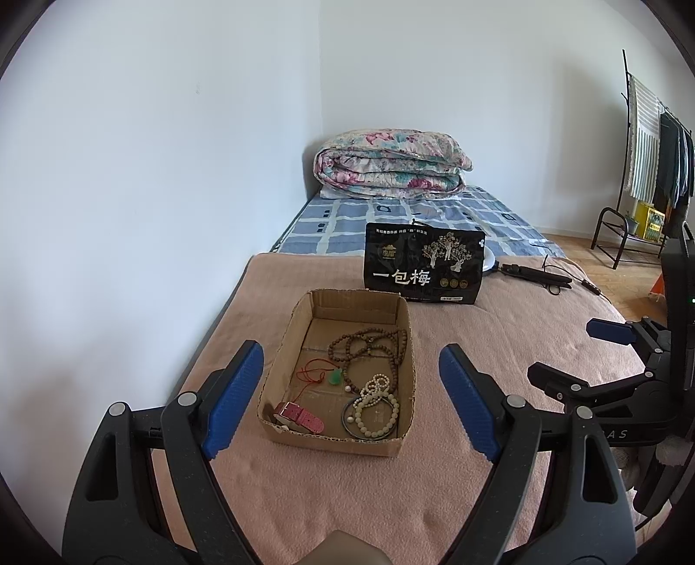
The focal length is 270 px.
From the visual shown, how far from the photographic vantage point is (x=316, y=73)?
1.226 m

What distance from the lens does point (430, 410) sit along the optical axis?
31.6 cm

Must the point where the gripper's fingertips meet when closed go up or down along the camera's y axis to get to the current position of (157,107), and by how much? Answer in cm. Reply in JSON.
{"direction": "up", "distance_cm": 28.0}

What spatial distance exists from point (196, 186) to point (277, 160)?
44.9 centimetres

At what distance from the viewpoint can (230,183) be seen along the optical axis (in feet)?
1.747

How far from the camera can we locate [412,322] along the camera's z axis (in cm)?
47.6

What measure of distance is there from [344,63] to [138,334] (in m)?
1.692

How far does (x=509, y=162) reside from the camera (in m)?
1.485

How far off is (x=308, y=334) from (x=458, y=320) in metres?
0.277

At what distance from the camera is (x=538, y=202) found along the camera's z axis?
1.591 meters

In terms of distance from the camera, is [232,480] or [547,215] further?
[547,215]

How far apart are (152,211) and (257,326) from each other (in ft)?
0.898

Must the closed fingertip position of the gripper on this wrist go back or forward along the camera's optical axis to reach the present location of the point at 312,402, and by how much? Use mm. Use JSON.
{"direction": "forward", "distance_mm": 197}

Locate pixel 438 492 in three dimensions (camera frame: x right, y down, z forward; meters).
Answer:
(0.102, 0.248, 0.215)

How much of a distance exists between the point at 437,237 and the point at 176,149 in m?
0.488

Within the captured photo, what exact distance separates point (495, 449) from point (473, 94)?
1867 mm

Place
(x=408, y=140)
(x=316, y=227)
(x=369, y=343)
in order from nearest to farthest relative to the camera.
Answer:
(x=369, y=343) → (x=316, y=227) → (x=408, y=140)

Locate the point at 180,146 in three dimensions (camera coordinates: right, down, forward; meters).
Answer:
(-0.277, -0.211, 0.343)

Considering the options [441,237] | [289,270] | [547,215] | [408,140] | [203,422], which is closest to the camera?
[203,422]

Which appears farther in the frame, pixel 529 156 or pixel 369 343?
pixel 529 156

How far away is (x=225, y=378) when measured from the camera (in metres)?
0.090

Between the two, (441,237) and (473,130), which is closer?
(441,237)

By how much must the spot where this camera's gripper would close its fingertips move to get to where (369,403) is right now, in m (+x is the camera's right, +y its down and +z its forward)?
(0.028, 0.137, 0.194)

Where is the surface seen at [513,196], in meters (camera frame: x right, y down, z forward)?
(1.186, -0.554, 1.603)

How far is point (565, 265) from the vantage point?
0.627 metres

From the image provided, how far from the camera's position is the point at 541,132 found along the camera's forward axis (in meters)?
1.322

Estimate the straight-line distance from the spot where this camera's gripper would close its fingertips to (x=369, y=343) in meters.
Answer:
0.294
